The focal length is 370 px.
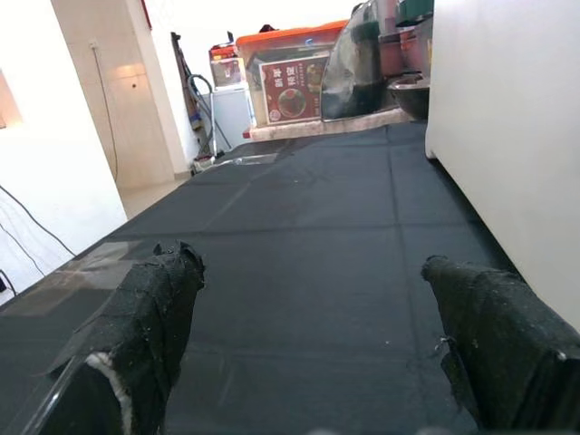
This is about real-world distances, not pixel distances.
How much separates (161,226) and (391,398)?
36.0cm

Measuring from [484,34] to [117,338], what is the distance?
347mm

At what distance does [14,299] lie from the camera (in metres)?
0.347

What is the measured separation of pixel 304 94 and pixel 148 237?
71.8 centimetres

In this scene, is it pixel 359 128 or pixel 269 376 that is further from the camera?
pixel 359 128

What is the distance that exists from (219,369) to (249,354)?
20 millimetres

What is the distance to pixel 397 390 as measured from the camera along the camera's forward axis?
0.630 ft

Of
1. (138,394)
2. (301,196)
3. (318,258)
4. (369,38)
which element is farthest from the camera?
(369,38)

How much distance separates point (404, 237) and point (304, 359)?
16.6cm

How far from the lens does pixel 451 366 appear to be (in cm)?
8.7

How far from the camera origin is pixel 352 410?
18.5 cm

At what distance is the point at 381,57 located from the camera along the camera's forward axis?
1.006 meters

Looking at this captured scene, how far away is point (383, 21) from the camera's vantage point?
3.200ft

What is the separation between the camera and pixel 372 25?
971 mm

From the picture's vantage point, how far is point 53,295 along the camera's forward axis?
341 millimetres

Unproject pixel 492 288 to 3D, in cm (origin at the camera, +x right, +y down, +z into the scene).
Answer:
(4.0, 1.4, 7.4)

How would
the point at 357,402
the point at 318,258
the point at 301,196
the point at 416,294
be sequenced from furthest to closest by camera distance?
the point at 301,196 > the point at 318,258 > the point at 416,294 > the point at 357,402

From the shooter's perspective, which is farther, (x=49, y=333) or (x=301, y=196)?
(x=301, y=196)

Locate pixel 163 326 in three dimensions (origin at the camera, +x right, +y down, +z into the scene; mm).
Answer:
(-27, 22, 75)

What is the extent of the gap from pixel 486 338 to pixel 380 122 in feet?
3.196

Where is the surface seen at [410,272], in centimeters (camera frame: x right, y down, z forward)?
(9.1, 4.2, 29.0)

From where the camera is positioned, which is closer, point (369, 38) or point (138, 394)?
point (138, 394)

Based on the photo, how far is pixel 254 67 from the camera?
1015 mm
